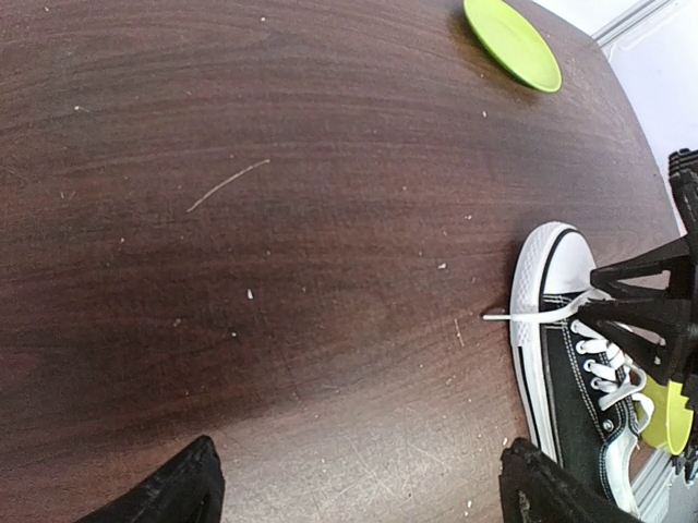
1. Quick check: fingertips to the sneaker, along the approach axis, how far?
A) 7.4 cm
B) 10.6 cm
C) 5.2 cm
D) 3.7 cm
B
2. Camera view: the sneaker left or right of the gripper?
A) left
B) right
B
